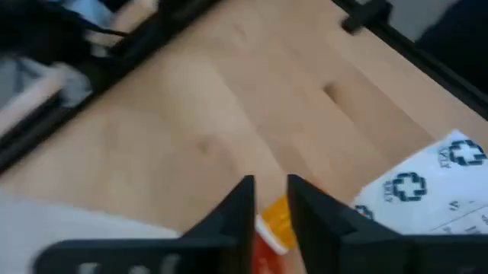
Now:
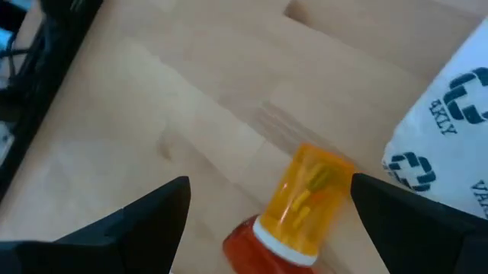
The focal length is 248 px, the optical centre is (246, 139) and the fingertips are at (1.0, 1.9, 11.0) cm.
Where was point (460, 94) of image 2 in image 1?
[400, 183]
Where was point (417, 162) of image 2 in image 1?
[367, 212]
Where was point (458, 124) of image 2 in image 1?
[395, 198]
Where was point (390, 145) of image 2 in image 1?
[356, 199]
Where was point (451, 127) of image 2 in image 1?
[391, 199]
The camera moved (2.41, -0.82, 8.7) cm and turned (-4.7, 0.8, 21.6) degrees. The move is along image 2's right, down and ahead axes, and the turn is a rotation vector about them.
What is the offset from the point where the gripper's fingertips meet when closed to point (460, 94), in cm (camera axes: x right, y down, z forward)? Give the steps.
Match in image 1: (400, 183)
Lens distortion: small
Without the rotation = (400, 183) rotated by (4.7, -0.8, -21.6) degrees = (397, 104)
Disparity in x = 397 - 460 = -63 px
Pixels from centre = 397 - 246 = 151 px
Depth = (focal length * move right - pixels from centre * move ahead) / disparity = (248 * 2.41 - 151 * 8.7) / (-63) = (597.68 - 1313.7) / (-63) = -716.02 / (-63) = 11.4 cm
Right of the camera ~ 10.0 cm
Down from the camera ~ -2.1 cm
Offset = (right, down, depth) - fingertips = (10.0, -2.1, 11.4) - (1.0, 1.9, 11.0) = (9.0, -4.0, 0.4) cm
Is that point where the fingertips would close? no
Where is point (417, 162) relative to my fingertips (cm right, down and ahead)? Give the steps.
Match in image 1: (367, 212)
Lens distortion: small
Without the rotation = (367, 212) rotated by (4.7, -0.8, -21.6) degrees = (376, 143)
Disparity in x = 376 - 417 = -41 px
Pixels from centre = 376 - 246 = 130 px
Depth = (focal length * move right - pixels from centre * move ahead) / disparity = (248 * 2.41 - 130 * 8.7) / (-41) = (597.68 - 1131) / (-41) = -533.32 / (-41) = 13.0 cm
Right of the camera = (x - centre x) * depth / focal length = (417 - 246) * 13.0 / 248 = 9.0 cm
Down from the camera = (y - centre y) * depth / focal length = (162 - 139) * 13.0 / 248 = 1.2 cm
Offset = (right, down, depth) - fingertips = (9.0, 1.2, 13.0) - (1.0, 1.9, 11.0) = (8.0, -0.7, 2.0) cm
Is that point where the fingertips would close? no
